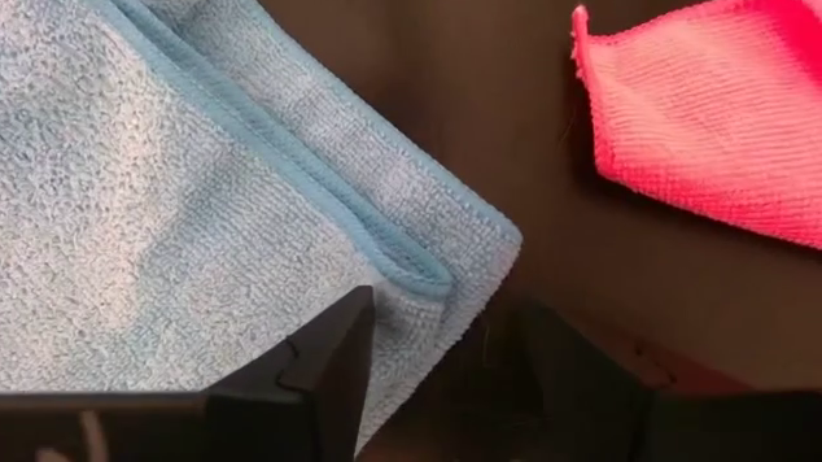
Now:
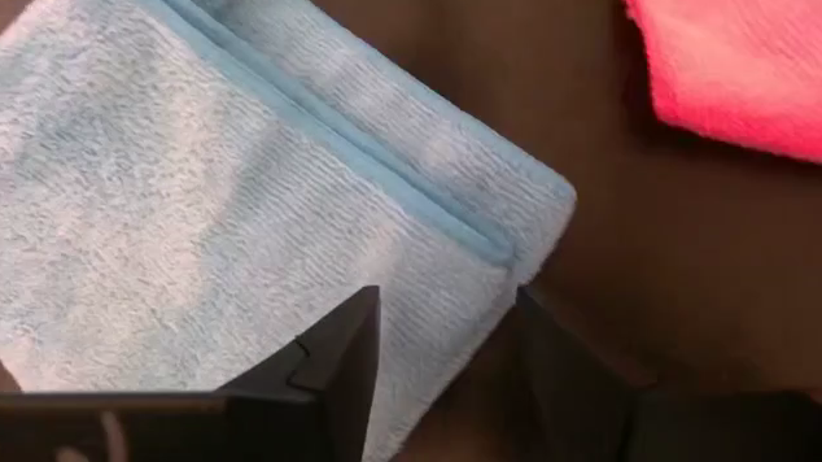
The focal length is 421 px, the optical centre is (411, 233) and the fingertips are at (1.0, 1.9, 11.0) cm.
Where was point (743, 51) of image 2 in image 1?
[671, 119]
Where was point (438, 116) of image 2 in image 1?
[396, 151]
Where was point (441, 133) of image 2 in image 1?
[398, 168]
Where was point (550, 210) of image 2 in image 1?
[497, 252]
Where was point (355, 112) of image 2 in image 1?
[315, 140]
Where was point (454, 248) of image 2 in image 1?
[401, 283]
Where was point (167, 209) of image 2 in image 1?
[105, 224]
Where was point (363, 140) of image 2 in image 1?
[320, 169]
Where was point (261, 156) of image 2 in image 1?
[210, 177]
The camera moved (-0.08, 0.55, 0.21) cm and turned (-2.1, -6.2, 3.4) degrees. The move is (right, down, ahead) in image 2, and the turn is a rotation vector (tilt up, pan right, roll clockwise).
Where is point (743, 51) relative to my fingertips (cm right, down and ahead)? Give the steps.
Match in image 1: (671, 119)
Lens distortion: small
With the camera's turn undone = (671, 119) rotated by (2.1, 6.2, -3.4) degrees = (734, 75)
Shift in y = 75 - 51 = 24 px
Pixels from centre = 75 - 233 = -158 px
Depth = (focal length · move down - pixels from centre · move ahead) / shift = (421 · 0.55 - (-158) · 0.21) / 24 = (231.55 - (-33.18)) / 24 = 264.73 / 24 = 11.0 cm
Right of the camera = (x - centre x) · depth / focal length = (743 - 411) · 11.0 / 421 = 8.7 cm
Down from the camera = (y - centre y) · depth / focal length = (51 - 233) · 11.0 / 421 = -4.8 cm
Offset = (right, down, depth) - fingertips = (8.7, -4.8, 11.0) - (1.0, 1.9, 11.0) = (7.7, -6.7, 0.0) cm
Between the fingers? no
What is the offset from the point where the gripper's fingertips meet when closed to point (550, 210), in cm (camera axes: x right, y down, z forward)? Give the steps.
Match in image 1: (497, 252)
Lens distortion: small
With the camera's turn undone = (497, 252) rotated by (2.1, 6.2, -3.4) degrees = (546, 230)
Shift in y = 230 - 210 = 20 px
Pixels from centre = 230 - 233 = -3 px
Depth = (focal length · move down - pixels from centre · move ahead) / shift = (421 · 0.55 - (-3) · 0.21) / 20 = (231.55 - (-0.63)) / 20 = 232.18 / 20 = 11.6 cm
Right of the camera = (x - centre x) · depth / focal length = (550 - 411) · 11.6 / 421 = 3.8 cm
Down from the camera = (y - centre y) · depth / focal length = (210 - 233) · 11.6 / 421 = -0.6 cm
Offset = (right, down, depth) - fingertips = (3.8, -0.6, 11.6) - (1.0, 1.9, 11.0) = (2.8, -2.5, 0.6) cm
Between the fingers? no
